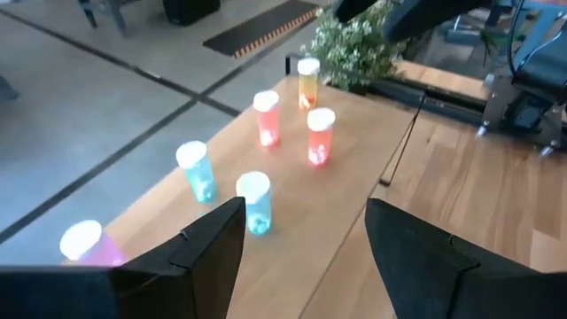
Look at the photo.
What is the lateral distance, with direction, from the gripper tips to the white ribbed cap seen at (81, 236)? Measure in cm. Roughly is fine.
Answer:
15 cm to the left.
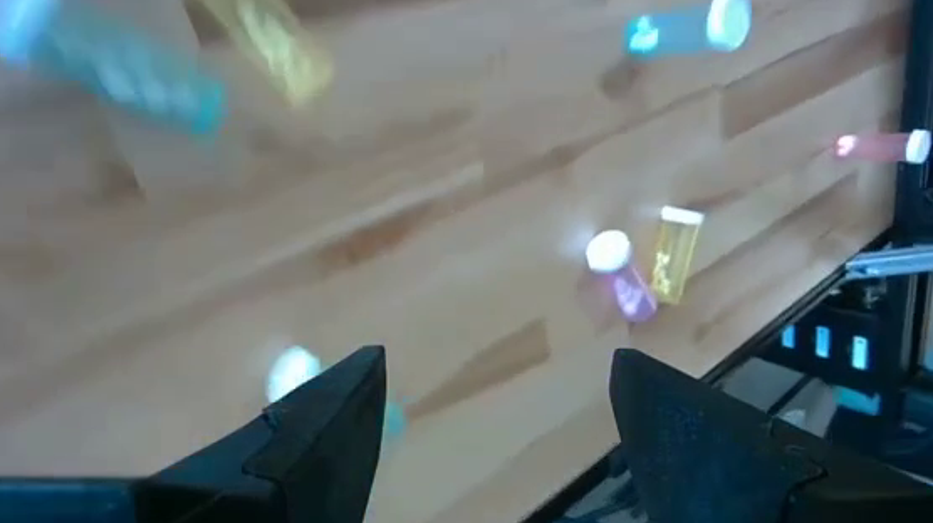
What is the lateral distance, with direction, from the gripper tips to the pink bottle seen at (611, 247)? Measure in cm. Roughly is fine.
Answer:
8 cm to the right.
